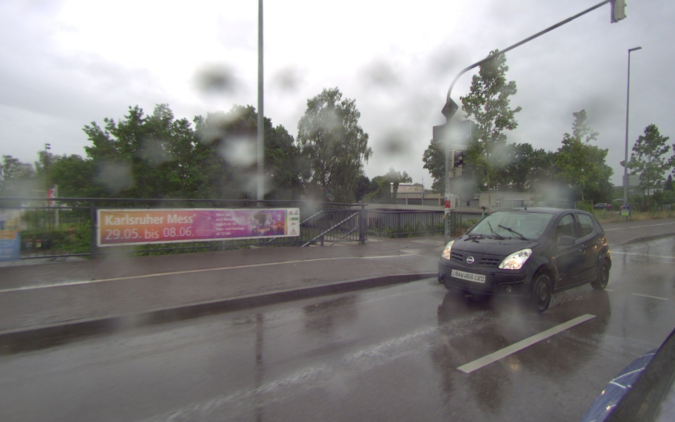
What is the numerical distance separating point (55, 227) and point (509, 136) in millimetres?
18614

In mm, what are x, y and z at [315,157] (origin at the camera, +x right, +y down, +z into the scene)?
(-2701, -6243, 43147)

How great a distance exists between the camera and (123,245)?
311 inches

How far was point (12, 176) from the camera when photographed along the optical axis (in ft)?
254

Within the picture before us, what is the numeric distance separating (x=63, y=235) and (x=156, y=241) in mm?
1763

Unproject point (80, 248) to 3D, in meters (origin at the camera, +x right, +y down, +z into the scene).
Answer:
(-5.41, 0.77, 7.49)

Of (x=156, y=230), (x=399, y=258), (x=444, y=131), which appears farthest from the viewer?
(x=444, y=131)

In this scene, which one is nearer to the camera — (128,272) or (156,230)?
(128,272)

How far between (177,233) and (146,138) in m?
25.9

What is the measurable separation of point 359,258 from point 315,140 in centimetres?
3524

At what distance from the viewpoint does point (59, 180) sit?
31.9 m

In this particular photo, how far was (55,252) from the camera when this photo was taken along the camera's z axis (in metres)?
7.31

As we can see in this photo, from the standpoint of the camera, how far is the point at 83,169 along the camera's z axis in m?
32.5

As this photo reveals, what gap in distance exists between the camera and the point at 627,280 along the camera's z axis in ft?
22.9

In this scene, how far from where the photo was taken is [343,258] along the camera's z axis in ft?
27.9

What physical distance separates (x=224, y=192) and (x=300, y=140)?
12769mm

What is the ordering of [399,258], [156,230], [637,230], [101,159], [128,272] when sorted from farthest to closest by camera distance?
[101,159]
[637,230]
[399,258]
[156,230]
[128,272]

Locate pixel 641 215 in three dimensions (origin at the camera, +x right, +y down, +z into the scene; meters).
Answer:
(22.62, 0.30, 26.81)

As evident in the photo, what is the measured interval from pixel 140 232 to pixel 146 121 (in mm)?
25156

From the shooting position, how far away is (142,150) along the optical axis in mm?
31389

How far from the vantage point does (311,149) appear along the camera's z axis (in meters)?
42.8

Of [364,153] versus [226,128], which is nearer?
[226,128]

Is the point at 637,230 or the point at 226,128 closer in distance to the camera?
the point at 637,230
